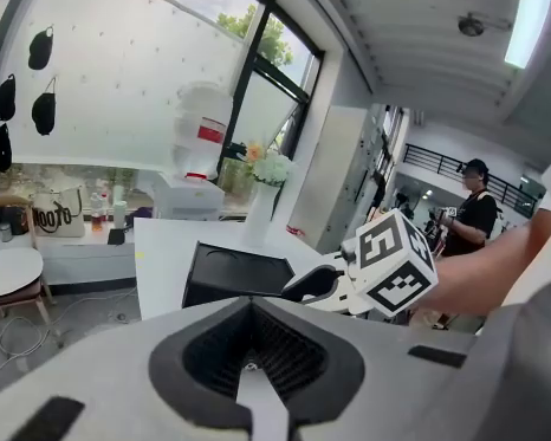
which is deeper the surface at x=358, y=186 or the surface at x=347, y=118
the surface at x=358, y=186
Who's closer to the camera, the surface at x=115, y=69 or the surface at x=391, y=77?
the surface at x=115, y=69
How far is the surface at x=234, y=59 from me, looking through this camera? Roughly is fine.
1133mm
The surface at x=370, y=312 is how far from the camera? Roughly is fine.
195mm
